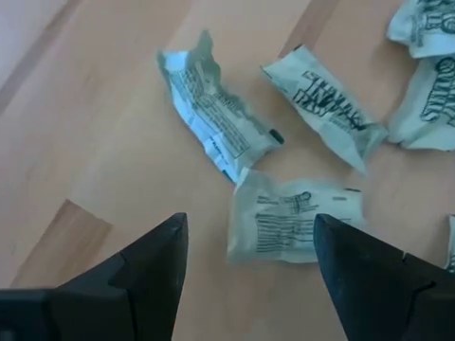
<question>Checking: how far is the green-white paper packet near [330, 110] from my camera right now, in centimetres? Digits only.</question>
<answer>11.9</answer>
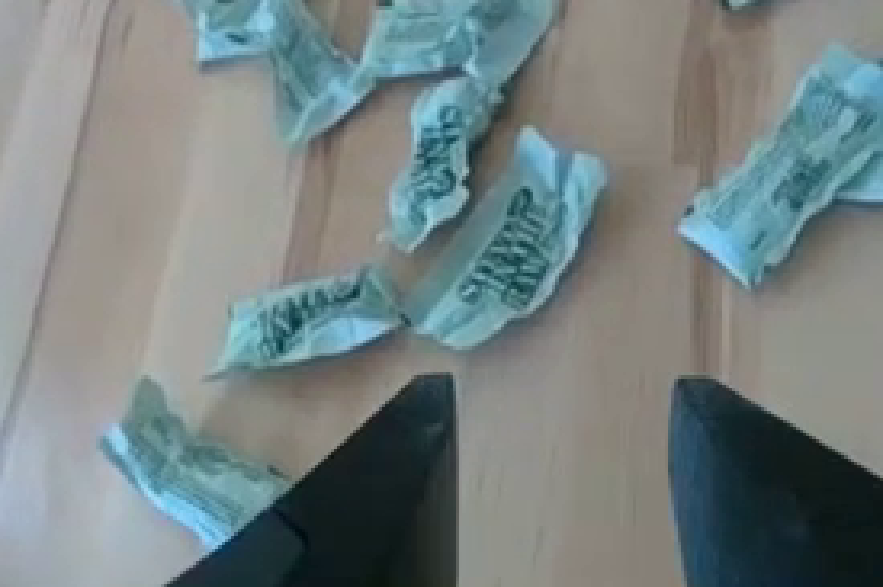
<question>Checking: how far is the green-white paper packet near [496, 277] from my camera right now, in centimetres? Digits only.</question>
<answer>25.3</answer>
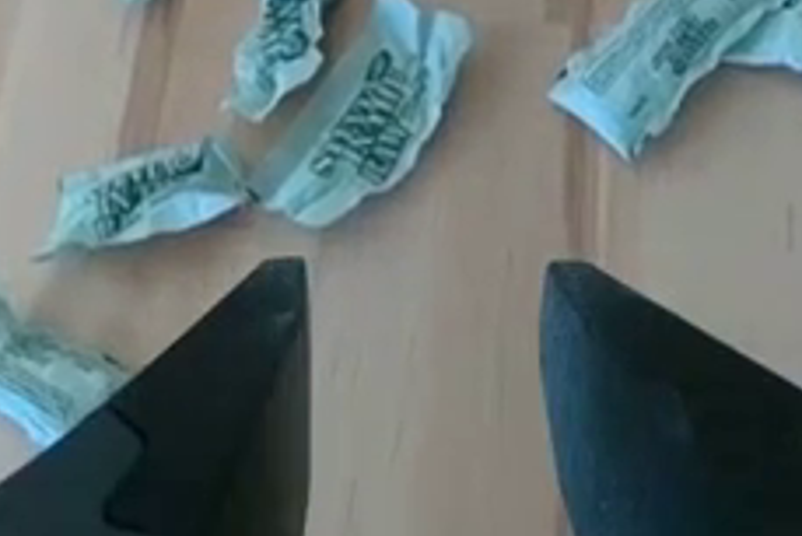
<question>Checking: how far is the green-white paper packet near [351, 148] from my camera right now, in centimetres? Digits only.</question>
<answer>25.2</answer>
